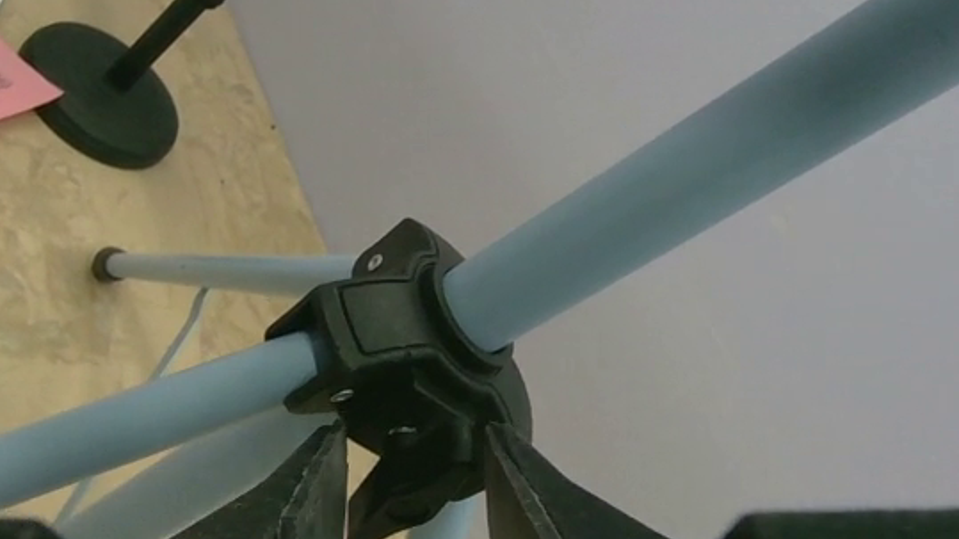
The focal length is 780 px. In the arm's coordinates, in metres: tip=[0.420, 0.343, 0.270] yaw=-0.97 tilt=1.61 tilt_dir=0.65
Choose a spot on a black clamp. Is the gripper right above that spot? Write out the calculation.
Black clamp: at (415, 388)
Going straight down, the gripper lands at: (414, 441)
Error right in the image ≈ -0.008 m
Error up in the image ≈ 0.004 m
Image right, in the arm's axes = (cos(yaw), sin(yaw)) = (cos(-0.97), sin(-0.97)) = (0.565, -0.825)
Image up, in the arm's axes = (-sin(yaw), cos(yaw)) = (0.825, 0.565)
Move = error right × image right + error up × image up = -0.008 × (0.565, -0.825) + 0.004 × (0.825, 0.565) = (-0.001, 0.009) m
Goal = tip + move = (0.420, 0.343) + (-0.001, 0.009) = (0.419, 0.352) m
Length of the move = √((-0.001)² + 0.009²) = 0.009 m
Lined up (within 0.02 m)? 0.009 < 0.02, so yes
